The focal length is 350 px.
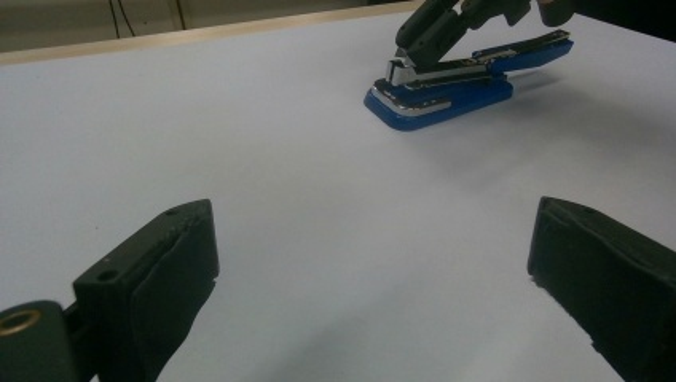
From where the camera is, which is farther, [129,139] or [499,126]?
[499,126]

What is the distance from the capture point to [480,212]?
0.670 feet

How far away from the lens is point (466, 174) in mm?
229

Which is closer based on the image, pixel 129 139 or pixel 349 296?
pixel 349 296

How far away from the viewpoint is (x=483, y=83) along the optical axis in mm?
298

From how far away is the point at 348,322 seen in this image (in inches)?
5.94

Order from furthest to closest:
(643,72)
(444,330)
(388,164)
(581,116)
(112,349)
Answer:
(643,72), (581,116), (388,164), (444,330), (112,349)

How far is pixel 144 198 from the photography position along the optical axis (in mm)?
195

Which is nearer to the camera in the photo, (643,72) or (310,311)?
(310,311)

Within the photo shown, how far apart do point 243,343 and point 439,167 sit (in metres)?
0.160

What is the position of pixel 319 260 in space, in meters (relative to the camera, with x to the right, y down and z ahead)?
(-0.009, 0.034, 0.173)

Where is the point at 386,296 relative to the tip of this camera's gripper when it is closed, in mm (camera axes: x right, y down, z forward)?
(13, 42, 47)

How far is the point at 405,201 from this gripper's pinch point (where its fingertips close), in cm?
9.8

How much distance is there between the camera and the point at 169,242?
7.2 cm

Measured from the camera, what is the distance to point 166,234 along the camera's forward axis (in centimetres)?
7.3

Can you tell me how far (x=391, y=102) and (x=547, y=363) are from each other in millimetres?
187

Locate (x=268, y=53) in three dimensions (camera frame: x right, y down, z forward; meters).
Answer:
(-0.070, -0.139, 0.347)

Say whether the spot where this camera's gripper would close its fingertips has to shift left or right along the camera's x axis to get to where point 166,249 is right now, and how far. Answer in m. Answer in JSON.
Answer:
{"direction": "left", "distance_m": 0.045}

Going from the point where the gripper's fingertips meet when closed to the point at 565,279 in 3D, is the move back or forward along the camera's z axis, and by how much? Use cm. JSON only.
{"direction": "back", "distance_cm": 3.1}

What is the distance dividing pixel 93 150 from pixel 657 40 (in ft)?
2.131

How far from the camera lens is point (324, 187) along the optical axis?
0.211 meters

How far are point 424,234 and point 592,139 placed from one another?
18.6 cm

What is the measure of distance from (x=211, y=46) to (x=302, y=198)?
23.4 centimetres

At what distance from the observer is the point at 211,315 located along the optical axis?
0.488 ft

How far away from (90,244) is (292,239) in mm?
100

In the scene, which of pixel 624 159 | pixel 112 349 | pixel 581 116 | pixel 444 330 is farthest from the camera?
pixel 581 116

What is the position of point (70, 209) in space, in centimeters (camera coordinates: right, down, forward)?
(-14.5, 1.0, 18.6)
